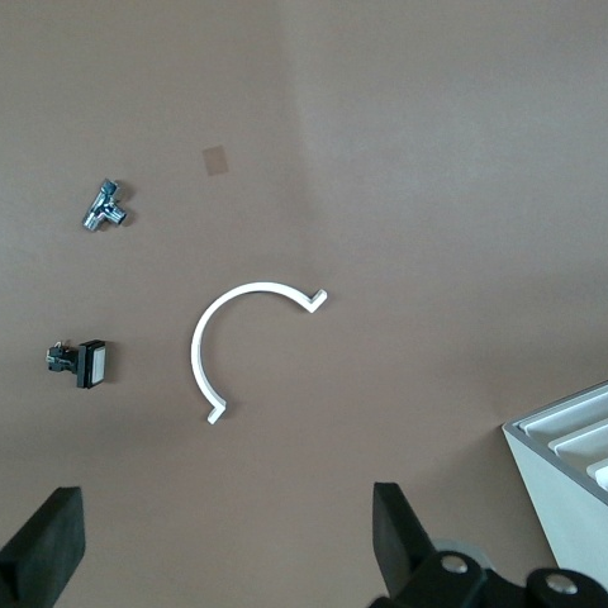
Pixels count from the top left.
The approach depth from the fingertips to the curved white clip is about 40 centimetres.
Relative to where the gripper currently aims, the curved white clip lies 3 centimetres to the right and 5 centimetres up.
